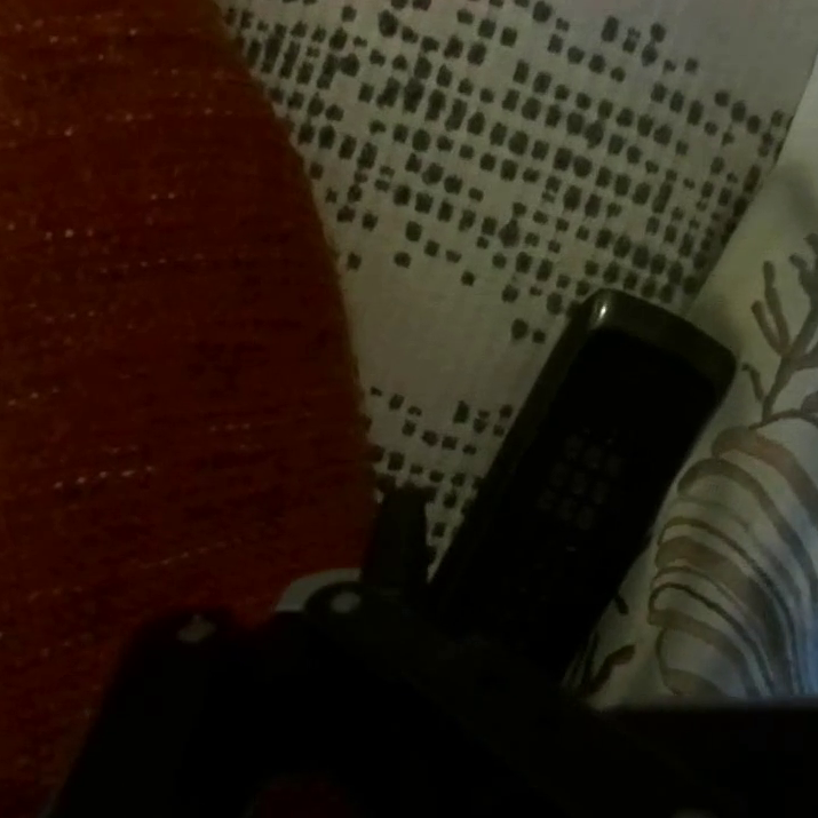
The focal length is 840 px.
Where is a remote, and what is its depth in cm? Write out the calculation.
Pixel: (579, 485)
Opposite edges: (506, 440), (652, 520)
Size in pixels = √((652 - 506)² + (520 - 440)²) = 166 px
Real size ≈ 5.3 cm
Distance from the camera = focal length · real size / size in pixels = 840 · 5.3 / 166 = 26.8 cm
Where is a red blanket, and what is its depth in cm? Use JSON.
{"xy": [68, 342], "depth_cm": 18.6}
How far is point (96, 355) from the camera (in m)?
0.187
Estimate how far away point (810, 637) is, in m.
0.211
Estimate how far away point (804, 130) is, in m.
0.257
